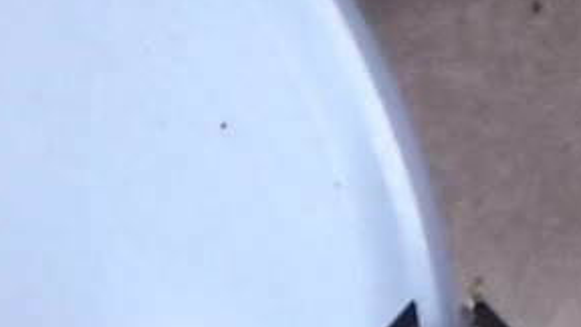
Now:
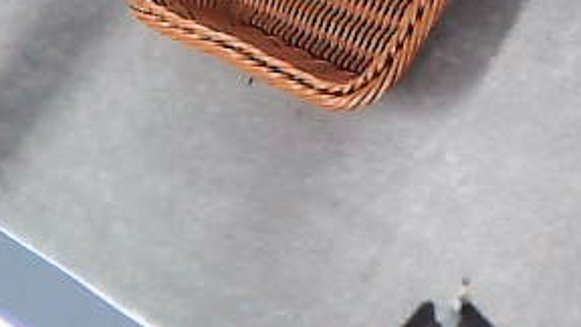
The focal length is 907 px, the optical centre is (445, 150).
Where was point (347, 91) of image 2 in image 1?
out of view
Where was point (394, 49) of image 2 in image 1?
hidden
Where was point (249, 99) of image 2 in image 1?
out of view
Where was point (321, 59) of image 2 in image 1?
out of view
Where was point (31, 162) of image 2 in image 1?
out of view
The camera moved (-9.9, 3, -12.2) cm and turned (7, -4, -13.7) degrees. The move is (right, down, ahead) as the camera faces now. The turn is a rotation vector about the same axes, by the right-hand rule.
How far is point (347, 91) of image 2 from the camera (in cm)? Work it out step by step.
Same point in image 1: out of view, so can't triangulate
Depth ≈ 45.2 cm
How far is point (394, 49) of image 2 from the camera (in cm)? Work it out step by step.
Same point in image 1: hidden, so can't triangulate
Depth ≈ 45.0 cm
